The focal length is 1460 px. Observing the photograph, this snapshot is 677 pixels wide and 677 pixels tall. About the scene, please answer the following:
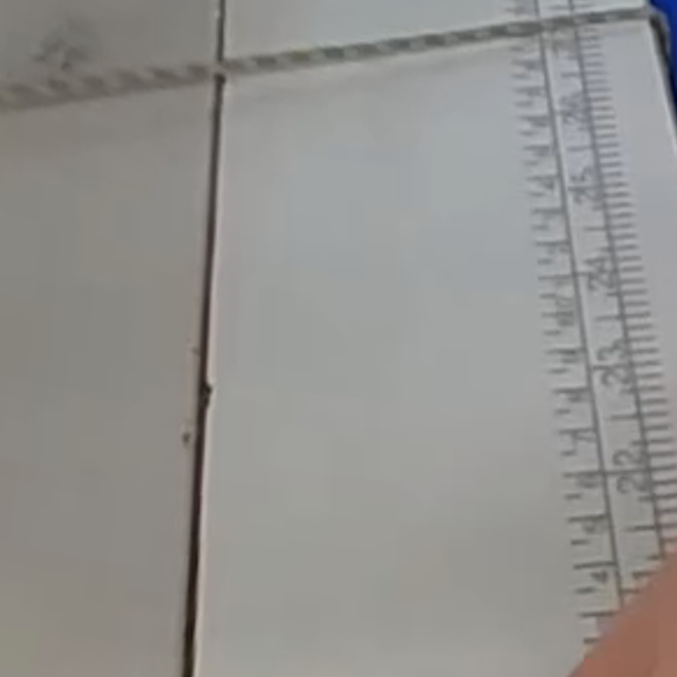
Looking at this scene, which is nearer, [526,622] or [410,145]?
[526,622]

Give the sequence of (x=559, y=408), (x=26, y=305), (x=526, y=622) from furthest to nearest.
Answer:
1. (x=26, y=305)
2. (x=559, y=408)
3. (x=526, y=622)

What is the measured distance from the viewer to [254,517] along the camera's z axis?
29.3cm

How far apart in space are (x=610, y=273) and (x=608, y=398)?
0.033 m

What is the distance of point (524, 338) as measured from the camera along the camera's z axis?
0.310 metres

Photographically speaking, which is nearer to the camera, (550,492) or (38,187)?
(550,492)

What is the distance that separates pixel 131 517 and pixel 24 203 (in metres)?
0.094

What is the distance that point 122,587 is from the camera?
289mm

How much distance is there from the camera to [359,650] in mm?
275

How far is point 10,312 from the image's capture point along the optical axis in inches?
13.18

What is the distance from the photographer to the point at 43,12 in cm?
36.3

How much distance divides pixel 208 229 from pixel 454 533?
0.321 ft

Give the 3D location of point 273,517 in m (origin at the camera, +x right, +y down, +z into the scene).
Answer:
(-0.012, 0.035, 0.292)

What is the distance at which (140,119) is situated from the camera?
0.367m

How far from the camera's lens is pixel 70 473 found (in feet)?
1.007

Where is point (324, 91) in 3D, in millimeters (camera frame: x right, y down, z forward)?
(-4, -61, 361)

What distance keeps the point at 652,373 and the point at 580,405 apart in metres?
0.017

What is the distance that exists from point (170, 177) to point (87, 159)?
0.025 meters

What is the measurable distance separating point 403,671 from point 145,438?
0.076 m

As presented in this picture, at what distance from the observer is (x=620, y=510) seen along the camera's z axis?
11.18 inches

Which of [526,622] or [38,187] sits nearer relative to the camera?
[526,622]

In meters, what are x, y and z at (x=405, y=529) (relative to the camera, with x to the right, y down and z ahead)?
(0.013, 0.037, 0.286)

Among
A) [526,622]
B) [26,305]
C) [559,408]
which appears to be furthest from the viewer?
[26,305]
